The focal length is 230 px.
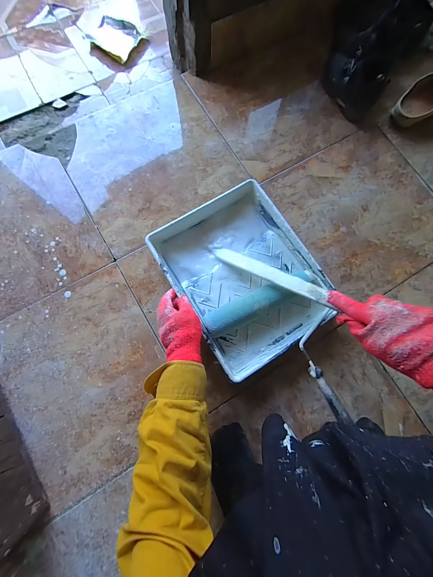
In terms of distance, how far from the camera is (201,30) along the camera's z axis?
1.843 feet

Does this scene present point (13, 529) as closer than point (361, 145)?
Yes

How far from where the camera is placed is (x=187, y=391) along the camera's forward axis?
344mm

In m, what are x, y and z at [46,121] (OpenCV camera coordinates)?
(-0.486, -0.477, 0.650)

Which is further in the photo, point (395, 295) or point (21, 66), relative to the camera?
point (21, 66)

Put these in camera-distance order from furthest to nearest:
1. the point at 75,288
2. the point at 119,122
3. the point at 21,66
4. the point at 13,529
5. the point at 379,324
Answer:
1. the point at 21,66
2. the point at 119,122
3. the point at 75,288
4. the point at 13,529
5. the point at 379,324

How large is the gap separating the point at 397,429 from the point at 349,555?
0.48m

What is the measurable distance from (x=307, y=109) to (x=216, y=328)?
0.67 metres

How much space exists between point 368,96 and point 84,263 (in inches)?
33.18

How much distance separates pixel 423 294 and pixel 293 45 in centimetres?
80.0

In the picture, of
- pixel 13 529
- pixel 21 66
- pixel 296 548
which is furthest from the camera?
pixel 21 66

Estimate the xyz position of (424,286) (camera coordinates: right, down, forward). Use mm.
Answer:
(510, -5, 559)

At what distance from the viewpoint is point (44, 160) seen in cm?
58.1

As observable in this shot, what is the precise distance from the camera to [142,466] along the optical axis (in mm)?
299

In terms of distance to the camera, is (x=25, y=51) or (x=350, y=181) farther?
(x=25, y=51)

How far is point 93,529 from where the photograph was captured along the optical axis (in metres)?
0.43

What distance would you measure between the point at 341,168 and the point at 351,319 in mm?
484

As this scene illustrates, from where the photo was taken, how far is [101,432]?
0.46 metres

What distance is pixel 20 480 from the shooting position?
40.8cm

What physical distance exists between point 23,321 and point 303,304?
61.7cm

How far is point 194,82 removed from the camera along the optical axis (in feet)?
2.10

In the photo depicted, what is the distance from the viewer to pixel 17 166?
0.57m

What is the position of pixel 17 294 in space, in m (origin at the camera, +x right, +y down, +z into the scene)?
(-0.449, 0.013, 0.513)
